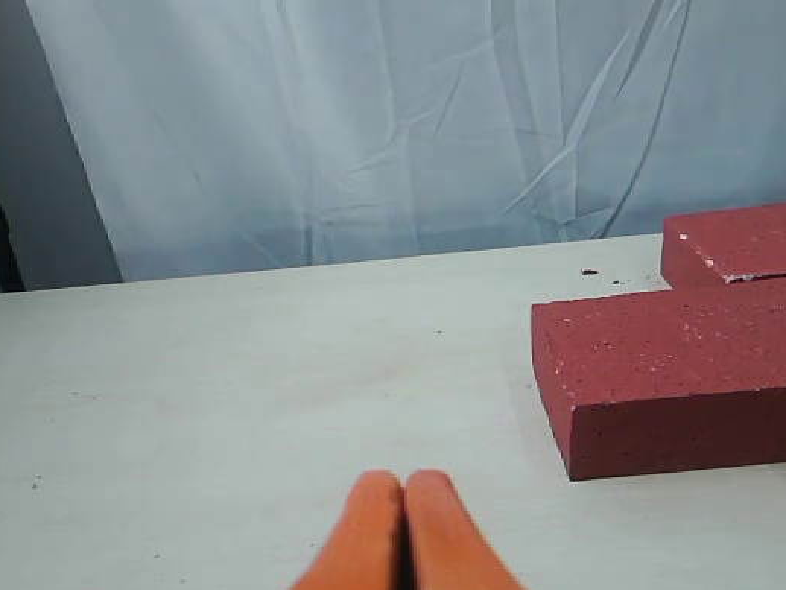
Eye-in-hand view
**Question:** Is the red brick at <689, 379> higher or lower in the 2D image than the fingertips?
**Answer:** higher

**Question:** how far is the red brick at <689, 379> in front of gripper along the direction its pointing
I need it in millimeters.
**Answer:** 262 millimeters

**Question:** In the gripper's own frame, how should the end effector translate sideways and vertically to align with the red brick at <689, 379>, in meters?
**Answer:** right 0.154 meters, then down 0.091 meters

